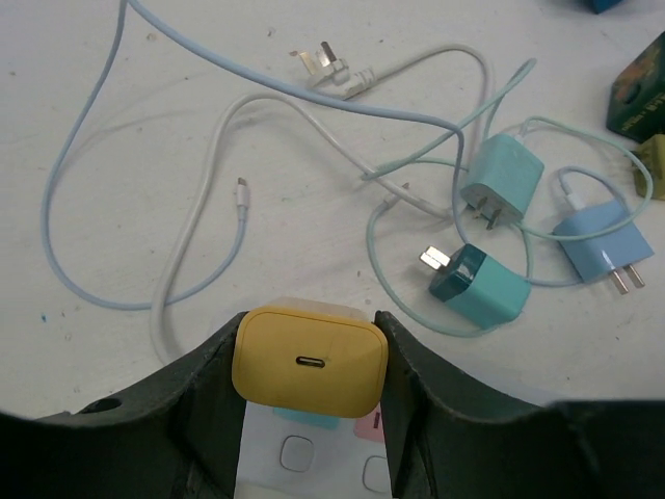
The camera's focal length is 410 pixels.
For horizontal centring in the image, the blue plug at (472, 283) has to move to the left.
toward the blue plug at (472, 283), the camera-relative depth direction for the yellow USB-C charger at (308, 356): farther
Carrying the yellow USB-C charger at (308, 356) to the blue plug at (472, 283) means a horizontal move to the right in the frame.
